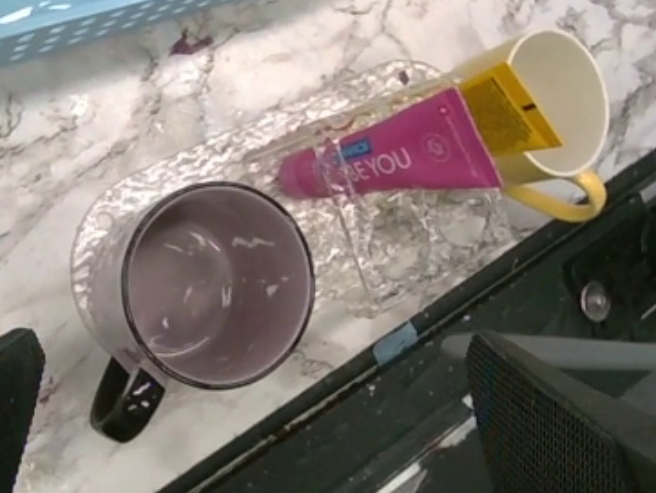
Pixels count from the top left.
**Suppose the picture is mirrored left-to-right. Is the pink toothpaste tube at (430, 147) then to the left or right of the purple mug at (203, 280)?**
Left

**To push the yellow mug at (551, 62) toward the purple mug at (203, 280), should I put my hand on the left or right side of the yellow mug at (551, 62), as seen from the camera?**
Right

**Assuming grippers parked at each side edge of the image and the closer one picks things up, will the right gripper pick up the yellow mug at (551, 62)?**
Yes

